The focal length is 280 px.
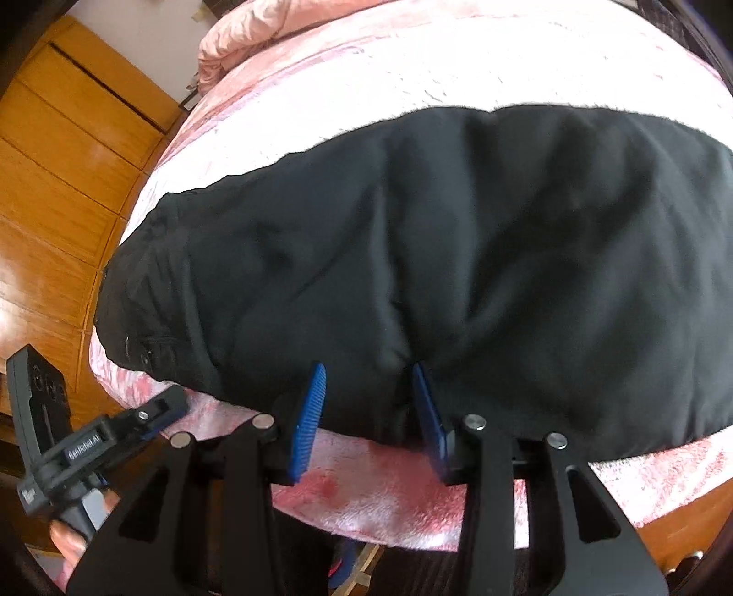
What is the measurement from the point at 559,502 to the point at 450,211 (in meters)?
0.131

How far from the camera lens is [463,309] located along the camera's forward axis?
4.75 inches

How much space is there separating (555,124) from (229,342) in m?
0.245

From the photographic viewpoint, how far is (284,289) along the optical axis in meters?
0.156

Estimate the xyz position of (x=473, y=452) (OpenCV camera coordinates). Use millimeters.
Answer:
(30, 43, 68)

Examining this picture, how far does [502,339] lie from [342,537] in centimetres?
13.4

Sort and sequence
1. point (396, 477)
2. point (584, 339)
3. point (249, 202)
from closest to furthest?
point (584, 339)
point (396, 477)
point (249, 202)

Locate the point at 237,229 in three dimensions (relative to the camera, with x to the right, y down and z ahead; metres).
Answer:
(-0.083, -0.046, 0.161)

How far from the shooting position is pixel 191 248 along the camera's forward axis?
0.575ft

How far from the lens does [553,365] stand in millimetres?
92

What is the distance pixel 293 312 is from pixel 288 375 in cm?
3.4

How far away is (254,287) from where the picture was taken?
0.162 meters

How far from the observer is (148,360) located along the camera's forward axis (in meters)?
0.207

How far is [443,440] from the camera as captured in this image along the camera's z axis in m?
0.073

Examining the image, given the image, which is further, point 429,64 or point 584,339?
point 429,64

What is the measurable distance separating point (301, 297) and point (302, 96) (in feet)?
1.062

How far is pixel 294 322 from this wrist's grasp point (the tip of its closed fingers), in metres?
0.053

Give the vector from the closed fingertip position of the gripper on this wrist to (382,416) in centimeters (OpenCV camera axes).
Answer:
(0.5, 1.6, -0.8)

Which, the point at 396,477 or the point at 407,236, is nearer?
the point at 396,477

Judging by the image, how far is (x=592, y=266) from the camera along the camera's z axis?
93mm

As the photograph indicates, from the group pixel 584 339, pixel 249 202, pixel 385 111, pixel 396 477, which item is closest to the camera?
pixel 584 339

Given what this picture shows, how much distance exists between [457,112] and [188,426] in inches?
12.56

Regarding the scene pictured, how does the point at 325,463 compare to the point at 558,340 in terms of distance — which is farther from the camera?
the point at 325,463

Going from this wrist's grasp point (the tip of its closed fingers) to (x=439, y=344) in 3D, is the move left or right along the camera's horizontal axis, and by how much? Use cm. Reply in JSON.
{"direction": "right", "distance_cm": 3.0}

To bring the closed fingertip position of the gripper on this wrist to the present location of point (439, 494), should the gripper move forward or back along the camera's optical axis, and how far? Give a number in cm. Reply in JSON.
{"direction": "back", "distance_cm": 3.2}

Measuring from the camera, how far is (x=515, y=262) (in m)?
0.116

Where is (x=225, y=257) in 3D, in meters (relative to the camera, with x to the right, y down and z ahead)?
(-0.094, -0.029, 0.165)
